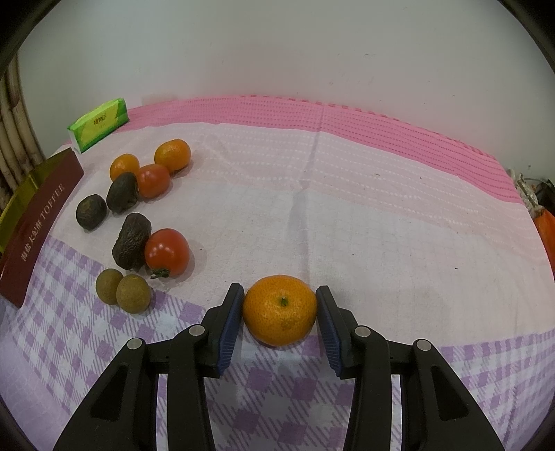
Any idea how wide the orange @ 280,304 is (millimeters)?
roughly 37 millimeters
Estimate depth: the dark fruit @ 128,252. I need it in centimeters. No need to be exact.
roughly 11 centimeters
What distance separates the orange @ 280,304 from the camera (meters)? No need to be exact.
roughly 0.10 meters
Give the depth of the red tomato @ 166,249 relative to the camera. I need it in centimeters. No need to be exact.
roughly 11 centimeters
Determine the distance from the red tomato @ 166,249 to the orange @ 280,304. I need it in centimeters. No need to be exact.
roughly 7 centimeters
